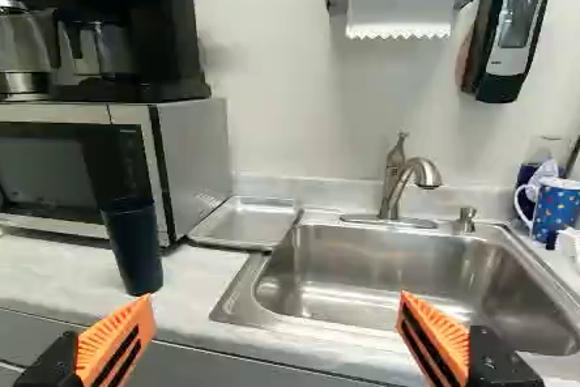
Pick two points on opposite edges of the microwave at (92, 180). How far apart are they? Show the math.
True size ≈ 29.1 cm
Endpoints: (91, 104), (94, 236)
Size in pixels = √((94 − 91)² + (236 − 104)²) = 132 px
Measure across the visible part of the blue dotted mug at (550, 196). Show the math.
True size ≈ 12.0 cm
Endpoints: (541, 180), (568, 226)
Size in pixels = √((568 − 541)² + (226 − 180)²) = 53 px
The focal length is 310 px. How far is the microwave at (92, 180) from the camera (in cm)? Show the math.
Distance from the camera = focal length × true size ÷ size in pixels = 310 × 29.1 ÷ 132 = 68.3 cm
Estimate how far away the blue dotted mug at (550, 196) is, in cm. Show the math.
Distance from the camera = focal length × true size ÷ size in pixels = 310 × 12.0 ÷ 53 = 70.2 cm
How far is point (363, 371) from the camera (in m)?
0.444
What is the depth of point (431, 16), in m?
0.601
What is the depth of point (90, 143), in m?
0.624
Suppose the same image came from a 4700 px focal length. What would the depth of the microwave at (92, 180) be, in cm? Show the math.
Distance from the camera = focal length × true size ÷ size in pixels = 4700 × 29.1 ÷ 132 = 1036.1 cm
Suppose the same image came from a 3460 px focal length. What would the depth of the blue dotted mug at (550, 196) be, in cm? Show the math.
Distance from the camera = focal length × true size ÷ size in pixels = 3460 × 12.0 ÷ 53 = 783.4 cm
